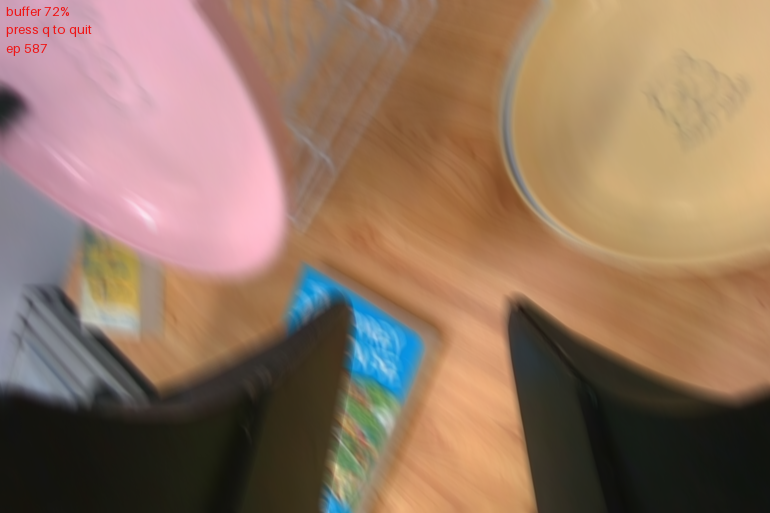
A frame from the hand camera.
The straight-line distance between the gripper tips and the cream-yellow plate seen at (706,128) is 20.5 cm.
